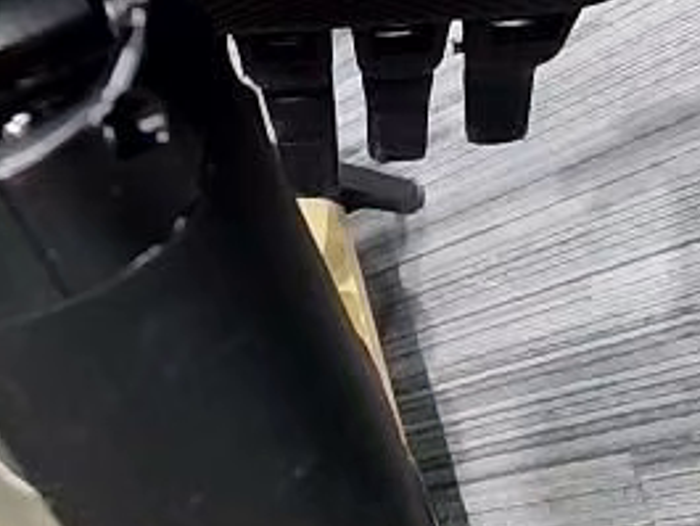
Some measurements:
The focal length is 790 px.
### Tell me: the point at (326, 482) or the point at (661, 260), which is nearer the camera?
The point at (326, 482) is closer.

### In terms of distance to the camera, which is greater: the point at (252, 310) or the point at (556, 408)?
The point at (556, 408) is the farther one.

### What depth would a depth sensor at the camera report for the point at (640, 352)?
About 60.6 cm.

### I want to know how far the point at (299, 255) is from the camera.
Somewhere near 7.7 cm.

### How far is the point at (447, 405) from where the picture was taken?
Roughly 68.9 cm from the viewpoint.

